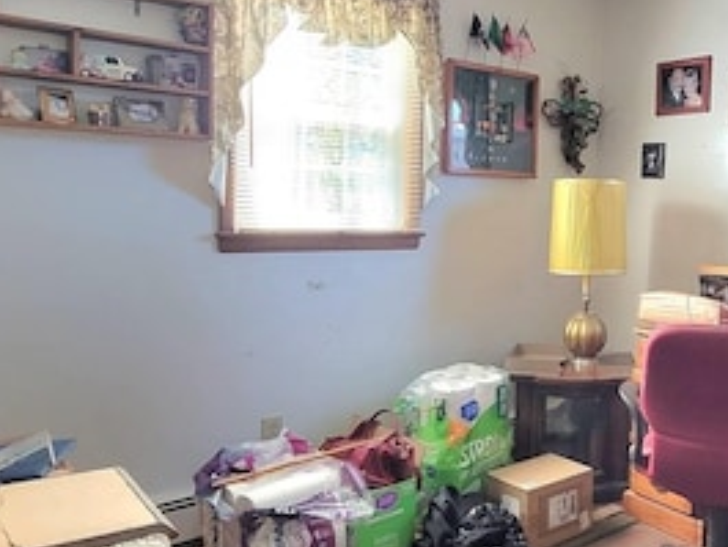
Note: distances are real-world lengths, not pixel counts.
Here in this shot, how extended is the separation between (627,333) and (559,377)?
87 centimetres

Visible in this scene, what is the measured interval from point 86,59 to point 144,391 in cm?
112

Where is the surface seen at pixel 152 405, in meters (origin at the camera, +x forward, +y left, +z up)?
(2.85, 0.68, -0.46)

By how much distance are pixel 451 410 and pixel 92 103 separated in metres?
1.59

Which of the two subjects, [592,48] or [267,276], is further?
[592,48]

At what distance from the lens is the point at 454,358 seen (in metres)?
3.44

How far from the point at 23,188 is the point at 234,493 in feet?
3.79

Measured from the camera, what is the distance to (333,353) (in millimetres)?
3150

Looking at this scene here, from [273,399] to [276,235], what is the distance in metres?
0.65

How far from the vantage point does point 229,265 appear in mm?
2931

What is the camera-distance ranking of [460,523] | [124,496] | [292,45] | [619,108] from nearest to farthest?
[124,496] < [460,523] < [292,45] < [619,108]

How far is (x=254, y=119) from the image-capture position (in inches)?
115

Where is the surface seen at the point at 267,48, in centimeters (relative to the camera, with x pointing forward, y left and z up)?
(285, 31, 83)

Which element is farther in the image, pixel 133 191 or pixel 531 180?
pixel 531 180

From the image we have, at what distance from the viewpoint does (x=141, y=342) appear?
2.81m

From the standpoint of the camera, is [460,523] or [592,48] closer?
[460,523]

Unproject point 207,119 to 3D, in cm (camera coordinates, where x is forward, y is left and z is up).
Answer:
(280, 51, 55)

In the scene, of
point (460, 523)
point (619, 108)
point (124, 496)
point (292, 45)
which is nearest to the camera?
point (124, 496)

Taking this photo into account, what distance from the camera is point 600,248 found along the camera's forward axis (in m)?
2.90

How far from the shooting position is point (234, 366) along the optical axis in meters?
2.97

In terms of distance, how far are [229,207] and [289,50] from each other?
655mm

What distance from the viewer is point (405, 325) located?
3.29 m

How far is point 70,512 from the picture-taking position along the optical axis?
4.39 feet
